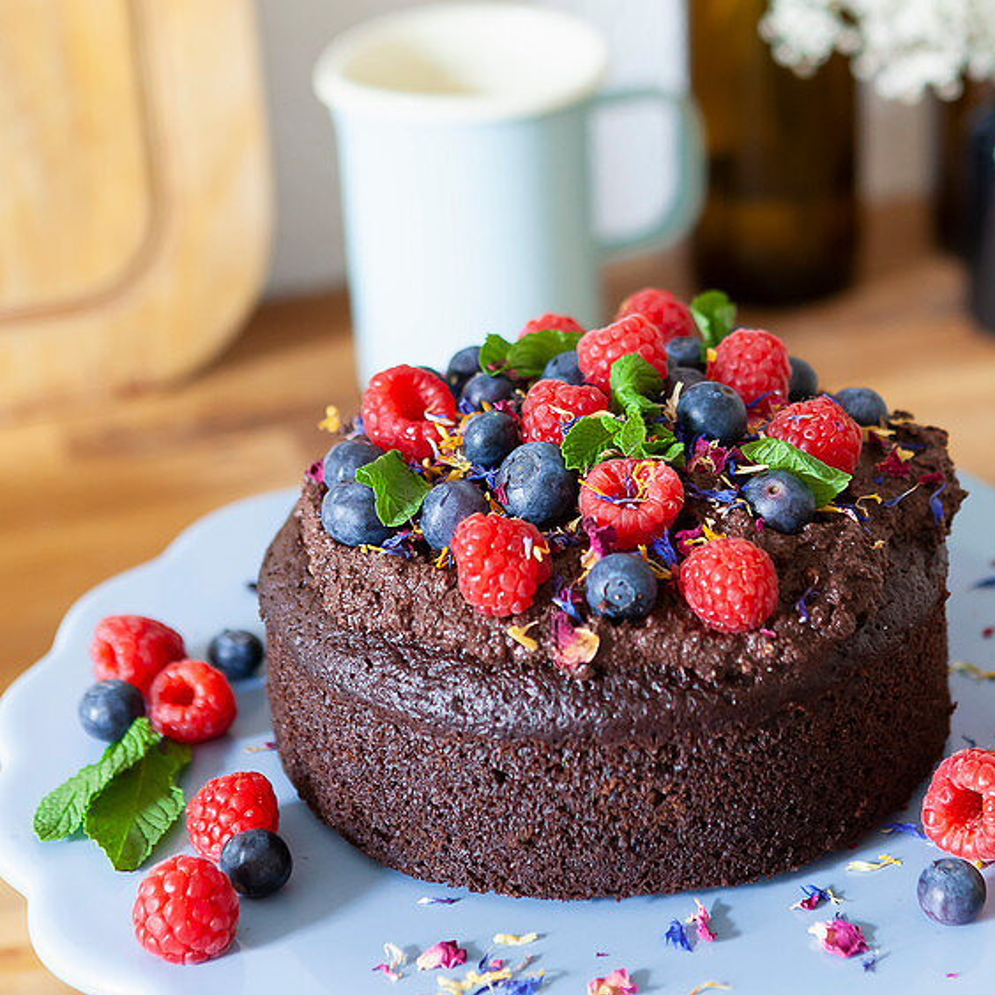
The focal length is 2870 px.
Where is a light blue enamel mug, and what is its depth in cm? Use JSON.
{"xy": [479, 174], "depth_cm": 87.3}
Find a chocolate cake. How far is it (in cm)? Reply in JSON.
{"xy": [612, 690], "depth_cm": 67.7}
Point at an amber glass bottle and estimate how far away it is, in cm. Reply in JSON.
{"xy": [730, 60], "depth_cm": 96.2}
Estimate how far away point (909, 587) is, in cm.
70.7
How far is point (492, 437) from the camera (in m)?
0.710
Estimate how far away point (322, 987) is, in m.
0.659
